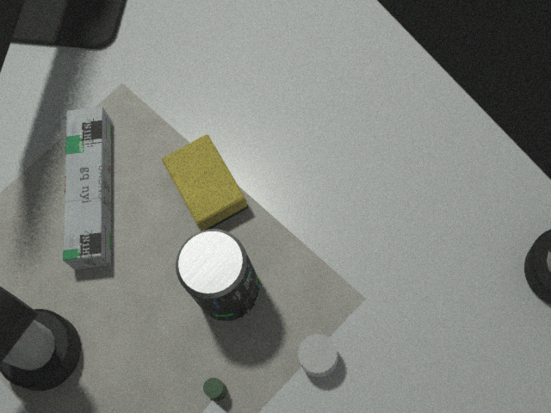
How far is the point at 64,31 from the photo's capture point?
1021 millimetres

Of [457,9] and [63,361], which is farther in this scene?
[457,9]

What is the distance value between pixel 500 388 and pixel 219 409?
0.977ft

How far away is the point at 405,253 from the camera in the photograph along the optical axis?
865mm

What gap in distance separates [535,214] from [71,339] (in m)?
0.54

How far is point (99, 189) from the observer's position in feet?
2.94

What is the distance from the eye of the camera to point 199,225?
879 millimetres

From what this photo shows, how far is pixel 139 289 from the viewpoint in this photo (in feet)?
2.90

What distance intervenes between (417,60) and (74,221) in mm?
467

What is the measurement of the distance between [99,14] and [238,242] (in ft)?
1.43

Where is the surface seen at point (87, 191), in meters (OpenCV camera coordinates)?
(-0.223, -0.018, 0.897)

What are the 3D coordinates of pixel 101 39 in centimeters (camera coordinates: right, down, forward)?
(-23.3, -22.3, 100.9)

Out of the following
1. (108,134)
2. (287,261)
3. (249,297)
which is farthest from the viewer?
(108,134)

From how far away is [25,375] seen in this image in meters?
0.83

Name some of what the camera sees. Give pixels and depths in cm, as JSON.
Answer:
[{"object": "sponge", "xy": [205, 183], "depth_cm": 88.7}, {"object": "can", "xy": [218, 274], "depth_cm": 76.4}]

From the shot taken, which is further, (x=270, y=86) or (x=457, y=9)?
(x=457, y=9)

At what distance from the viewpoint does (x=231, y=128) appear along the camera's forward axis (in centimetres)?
94.9

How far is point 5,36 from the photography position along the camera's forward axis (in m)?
0.90
